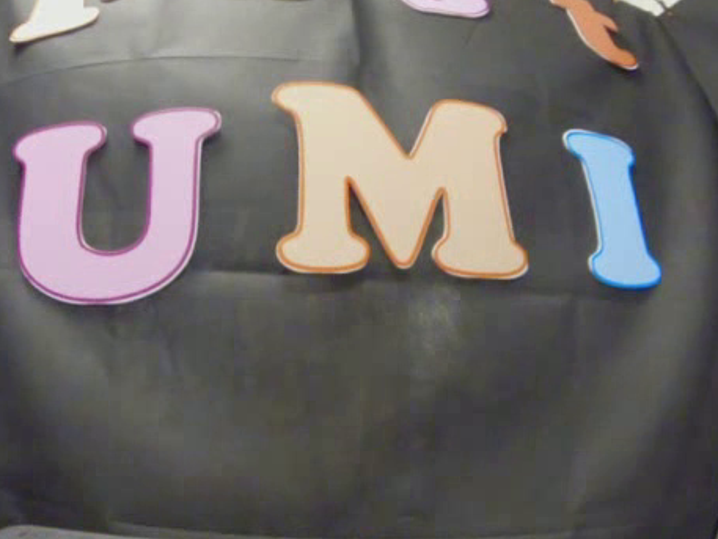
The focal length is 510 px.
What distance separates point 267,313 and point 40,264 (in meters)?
0.317

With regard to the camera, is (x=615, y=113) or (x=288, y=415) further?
(x=615, y=113)

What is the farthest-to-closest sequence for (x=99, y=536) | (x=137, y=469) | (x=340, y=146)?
(x=340, y=146)
(x=137, y=469)
(x=99, y=536)

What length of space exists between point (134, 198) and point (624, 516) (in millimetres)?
844

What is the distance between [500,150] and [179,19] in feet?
1.757

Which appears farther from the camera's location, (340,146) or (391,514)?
(340,146)

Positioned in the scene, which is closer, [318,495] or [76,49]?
[318,495]

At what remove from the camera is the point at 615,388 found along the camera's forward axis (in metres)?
0.643

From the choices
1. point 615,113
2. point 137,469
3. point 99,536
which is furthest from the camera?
point 615,113

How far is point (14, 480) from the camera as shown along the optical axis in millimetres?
522

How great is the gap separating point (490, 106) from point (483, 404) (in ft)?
1.585

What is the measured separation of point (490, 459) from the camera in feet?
1.933

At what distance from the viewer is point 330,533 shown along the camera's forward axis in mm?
540

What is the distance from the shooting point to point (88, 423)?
0.543m

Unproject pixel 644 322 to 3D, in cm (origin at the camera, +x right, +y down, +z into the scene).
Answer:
(42.9, 6.6, 67.9)

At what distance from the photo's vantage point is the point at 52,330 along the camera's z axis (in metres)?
0.571

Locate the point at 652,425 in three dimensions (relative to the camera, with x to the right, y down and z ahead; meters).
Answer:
(0.446, 0.227, 0.638)

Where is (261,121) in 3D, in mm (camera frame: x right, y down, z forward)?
(-117, -226, 646)

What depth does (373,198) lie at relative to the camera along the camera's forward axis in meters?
0.625

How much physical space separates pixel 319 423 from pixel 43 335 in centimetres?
38.0

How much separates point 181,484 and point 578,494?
1.730 feet

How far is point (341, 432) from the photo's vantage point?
22.51 inches

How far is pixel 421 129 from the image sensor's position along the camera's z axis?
0.672 metres
